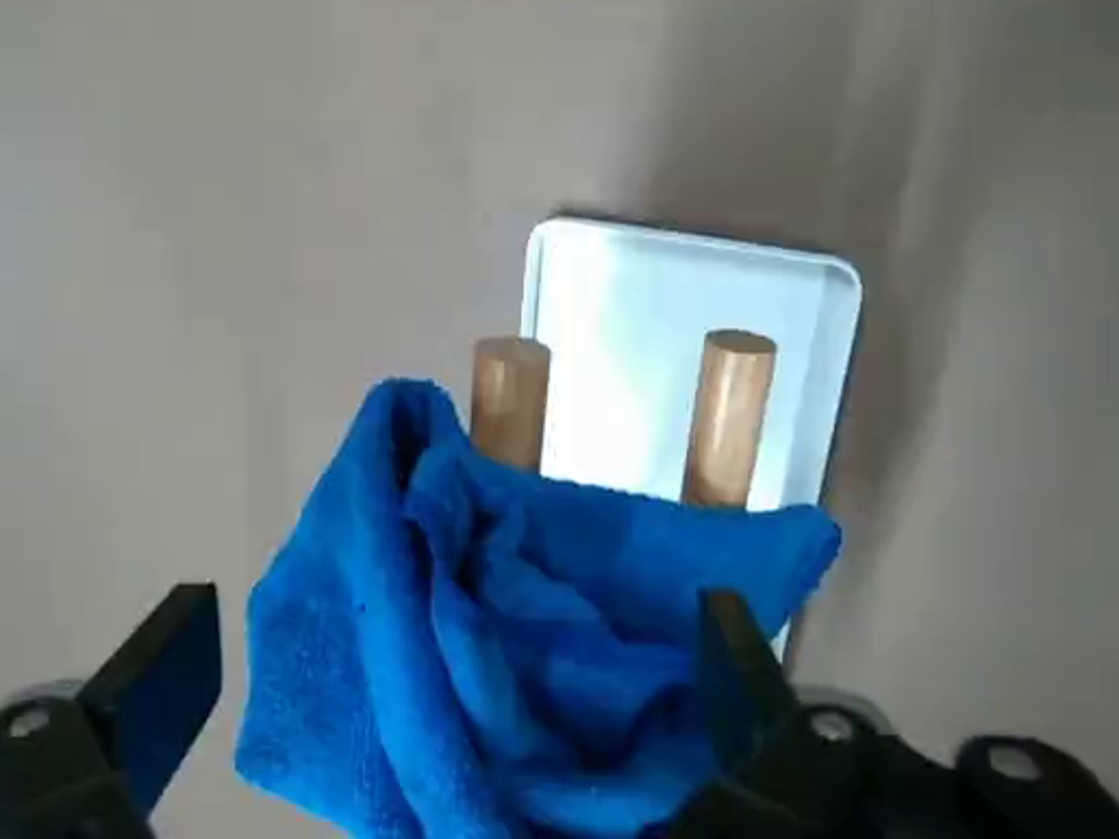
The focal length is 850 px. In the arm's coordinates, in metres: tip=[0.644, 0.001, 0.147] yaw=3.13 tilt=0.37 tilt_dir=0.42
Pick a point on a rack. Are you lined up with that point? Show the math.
Rack: pixel (731, 422)
Spot straight below the gripper: (463, 602)
Error right in the image ≈ 0.042 m
Error up in the image ≈ 0.024 m
Image right, in the arm's axes = (cos(yaw), sin(yaw)) = (cos(3.13), sin(3.13)) = (-1.000, 0.012)
Image up, in the arm's axes = (-sin(yaw), cos(yaw)) = (-0.012, -1.000)
Move = error right × image right + error up × image up = 0.042 × (-1.000, 0.012) + 0.024 × (-0.012, -1.000) = (-0.042, -0.023) m
Target = tip + move = (0.644, 0.001) + (-0.042, -0.023) = (0.602, -0.022) m
Length of the move = √((-0.042)² + (-0.023)²) = 0.048 m
Lined up (within 0.02 m)? 0.048 ≥ 0.02, so no
